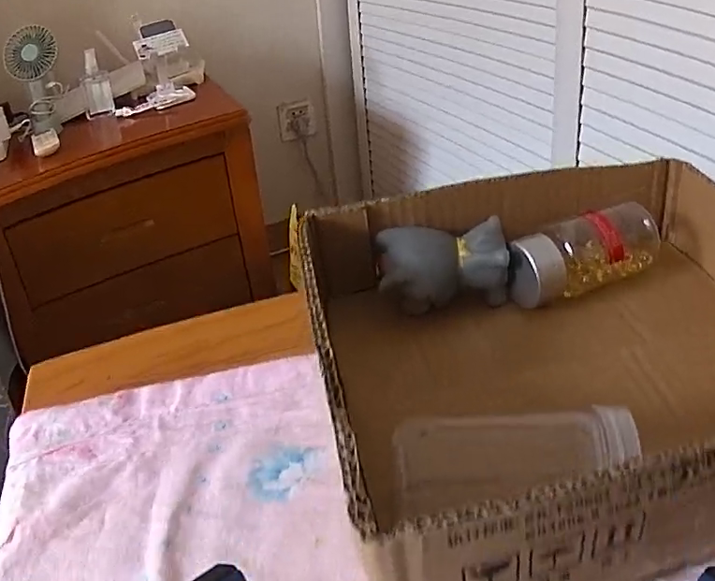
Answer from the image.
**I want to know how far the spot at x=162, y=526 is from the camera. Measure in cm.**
30.9 centimeters

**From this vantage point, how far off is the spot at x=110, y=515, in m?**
0.319 meters

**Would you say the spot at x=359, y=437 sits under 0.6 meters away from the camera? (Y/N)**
Y

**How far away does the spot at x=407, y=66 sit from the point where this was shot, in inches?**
50.2 inches

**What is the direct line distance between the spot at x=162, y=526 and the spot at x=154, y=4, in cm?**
124.8 centimeters

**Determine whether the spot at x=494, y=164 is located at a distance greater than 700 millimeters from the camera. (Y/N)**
Y

